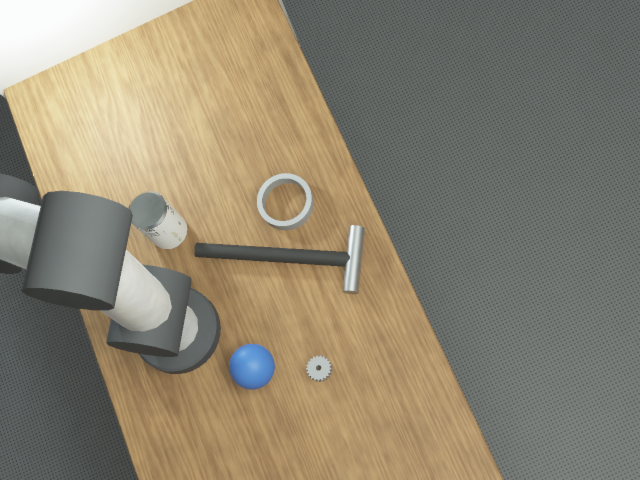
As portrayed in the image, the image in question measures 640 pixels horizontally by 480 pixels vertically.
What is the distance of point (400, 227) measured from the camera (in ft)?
7.99

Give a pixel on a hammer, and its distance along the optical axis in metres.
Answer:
(298, 256), 1.692 metres

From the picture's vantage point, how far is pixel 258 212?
1.75 m

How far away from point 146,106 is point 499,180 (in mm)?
942

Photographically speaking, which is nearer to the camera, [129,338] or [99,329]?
[129,338]

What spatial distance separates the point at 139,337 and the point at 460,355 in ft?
3.33

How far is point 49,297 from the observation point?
123.3 centimetres

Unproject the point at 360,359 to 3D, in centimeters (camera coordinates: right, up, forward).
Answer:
(6.5, -19.2, 165.1)

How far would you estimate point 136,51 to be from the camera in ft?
6.18

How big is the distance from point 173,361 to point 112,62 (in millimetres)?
585

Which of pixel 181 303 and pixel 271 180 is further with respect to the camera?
pixel 271 180

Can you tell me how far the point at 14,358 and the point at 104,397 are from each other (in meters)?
0.26

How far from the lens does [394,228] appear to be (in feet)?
7.99

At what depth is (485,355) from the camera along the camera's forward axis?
2.31 meters

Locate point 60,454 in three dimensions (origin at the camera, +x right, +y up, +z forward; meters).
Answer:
(-0.610, -0.504, 2.413)

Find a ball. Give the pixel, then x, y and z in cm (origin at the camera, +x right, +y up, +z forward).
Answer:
[252, 366], at (-10.5, -19.7, 160.4)

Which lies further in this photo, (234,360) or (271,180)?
(271,180)

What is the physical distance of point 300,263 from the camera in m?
1.70

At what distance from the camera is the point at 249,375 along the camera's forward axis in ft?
5.26
